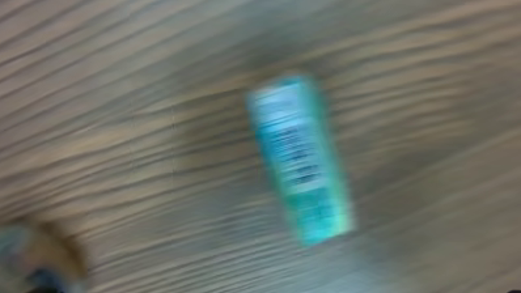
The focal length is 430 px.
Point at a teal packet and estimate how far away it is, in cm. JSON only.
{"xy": [287, 106], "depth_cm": 17.1}
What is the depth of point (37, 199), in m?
0.230
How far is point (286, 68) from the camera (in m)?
0.224
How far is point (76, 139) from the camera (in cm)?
22.4
